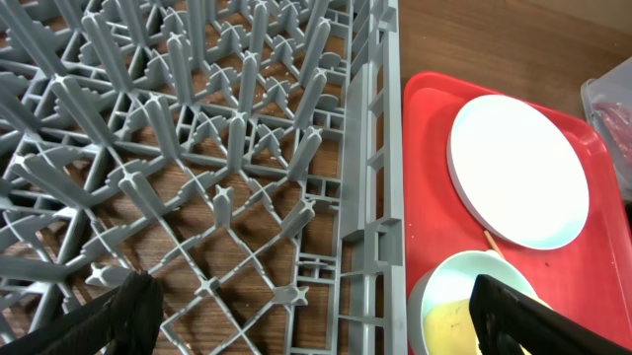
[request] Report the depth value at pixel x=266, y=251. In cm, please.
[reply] Depth: 27.1 centimeters.
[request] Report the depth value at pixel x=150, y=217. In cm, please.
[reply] Depth: 24.2 centimeters.
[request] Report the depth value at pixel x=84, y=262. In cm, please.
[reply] Depth: 22.5 centimeters.
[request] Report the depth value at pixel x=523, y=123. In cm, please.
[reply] Depth: 39.9 centimeters.
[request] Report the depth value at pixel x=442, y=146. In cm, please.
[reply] Depth: 36.4 centimeters.
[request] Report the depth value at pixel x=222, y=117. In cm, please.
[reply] Depth: 27.8 centimeters.
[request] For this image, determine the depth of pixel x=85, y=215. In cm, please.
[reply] Close to 23.7 centimeters.
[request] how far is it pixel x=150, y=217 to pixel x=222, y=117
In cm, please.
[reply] It's about 10.0 centimeters.
